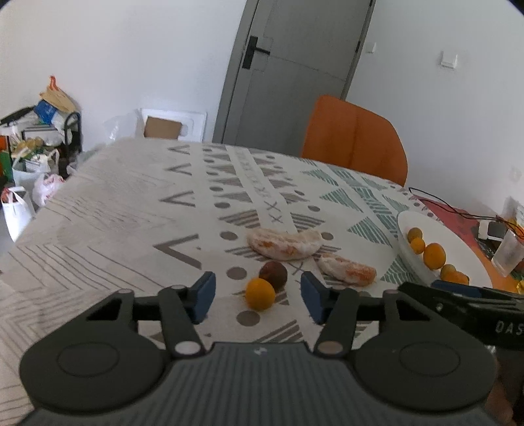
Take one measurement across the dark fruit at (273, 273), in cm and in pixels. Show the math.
Physical size ≈ 2.3 cm
Edges: (264, 265), (285, 283)
Apparent size = √((285 − 264)² + (283 − 265)²) = 28 px
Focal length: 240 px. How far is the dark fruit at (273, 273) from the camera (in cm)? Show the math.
Depth = focal length × physical size / apparent size = 240 × 2.3 / 28 = 19.7 cm
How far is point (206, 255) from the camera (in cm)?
21.3
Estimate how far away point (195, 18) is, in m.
1.080
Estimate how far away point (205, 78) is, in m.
1.339
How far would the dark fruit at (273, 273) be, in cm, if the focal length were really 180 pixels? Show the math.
Depth = focal length × physical size / apparent size = 180 × 2.3 / 28 = 14.8 cm
